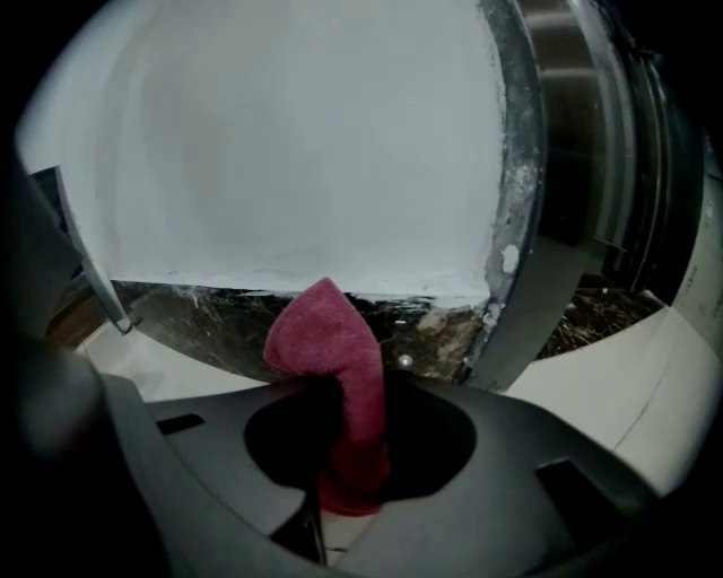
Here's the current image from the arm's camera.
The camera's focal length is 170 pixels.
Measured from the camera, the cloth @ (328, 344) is 88 mm away.
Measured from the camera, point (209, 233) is 105 mm away.
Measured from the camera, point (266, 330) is 114 mm away.
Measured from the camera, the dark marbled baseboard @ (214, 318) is 119 mm away.
